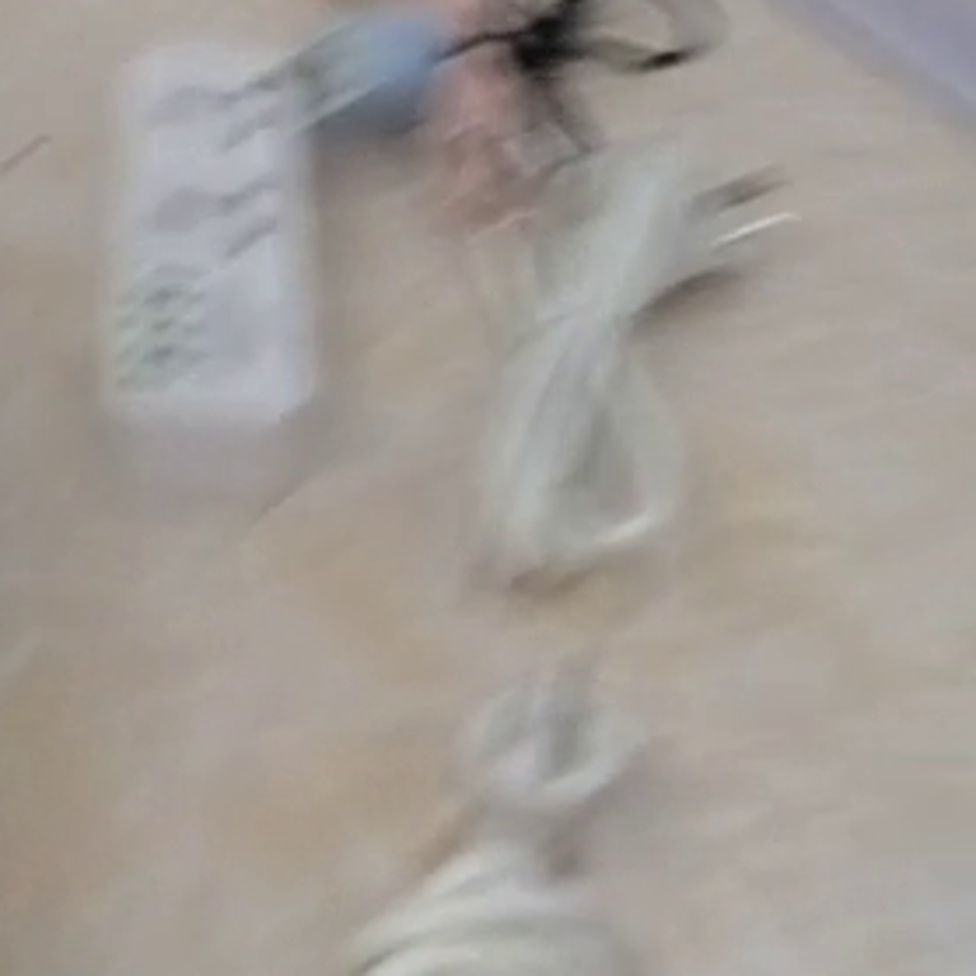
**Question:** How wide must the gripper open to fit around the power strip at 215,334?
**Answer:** 52 mm.

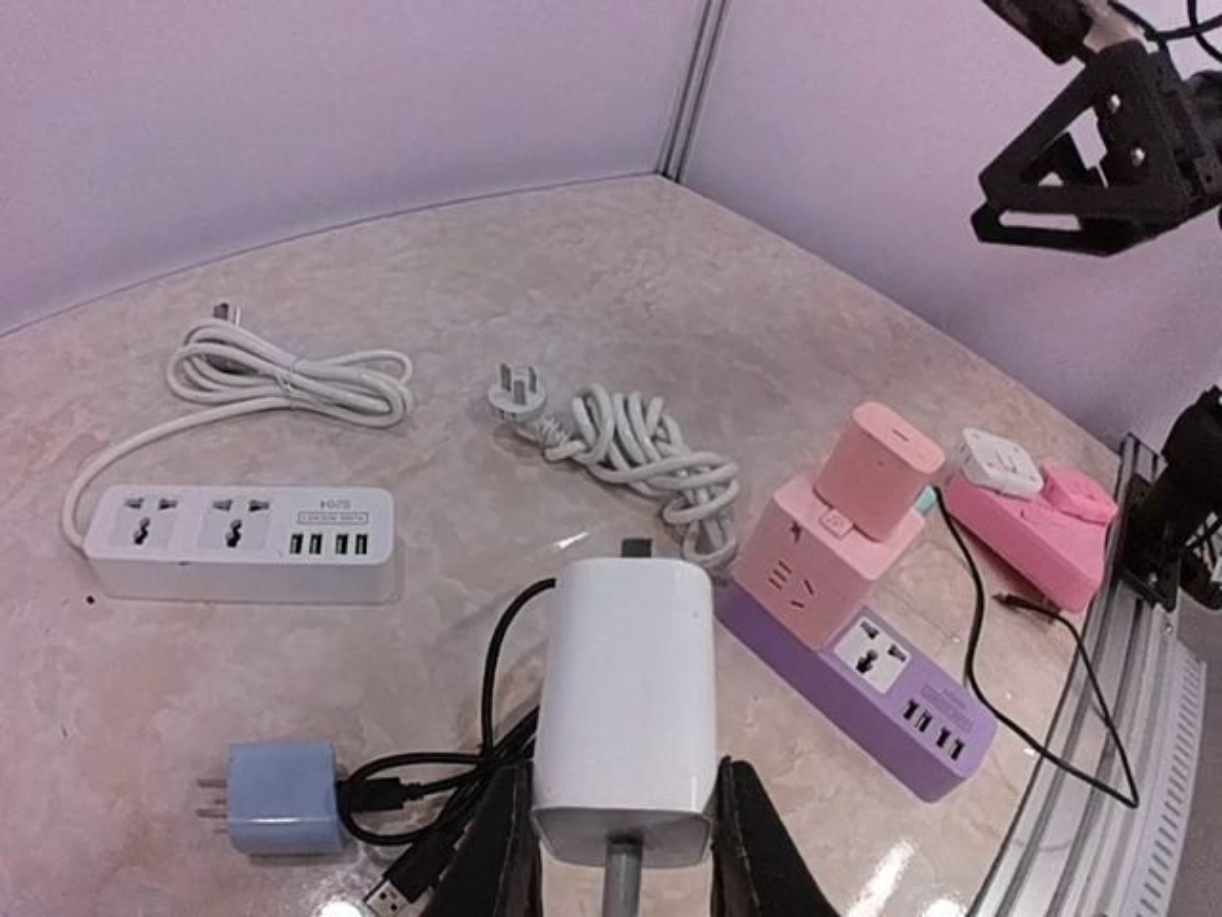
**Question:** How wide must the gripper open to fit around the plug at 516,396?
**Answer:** 34 mm.

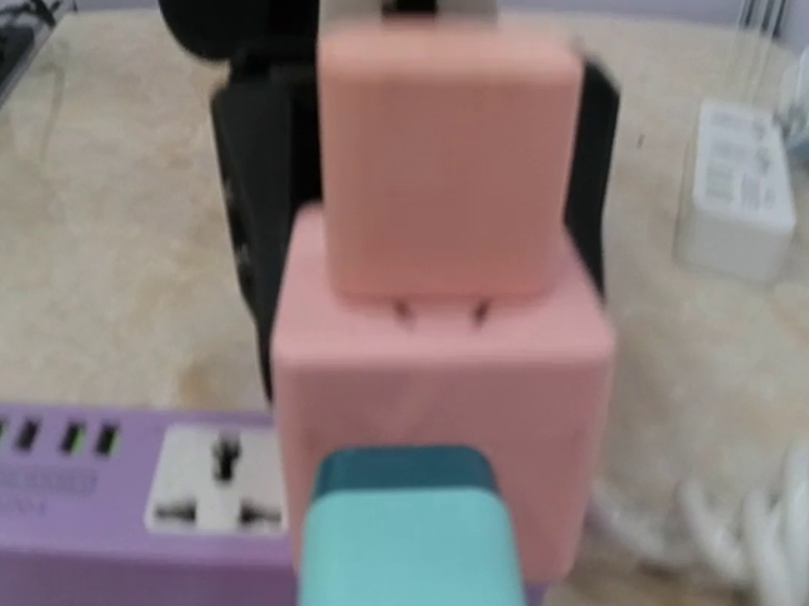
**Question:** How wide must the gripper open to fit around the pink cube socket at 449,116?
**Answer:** 40 mm.

